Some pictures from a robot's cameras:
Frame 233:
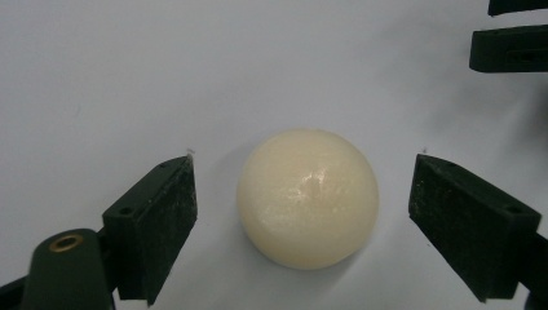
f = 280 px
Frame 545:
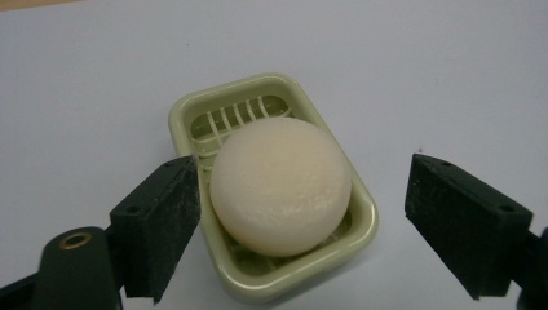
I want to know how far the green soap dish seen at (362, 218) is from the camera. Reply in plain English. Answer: The depth is 13.9 centimetres.
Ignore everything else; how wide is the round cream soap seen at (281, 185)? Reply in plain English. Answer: It measures about 6.9 centimetres.
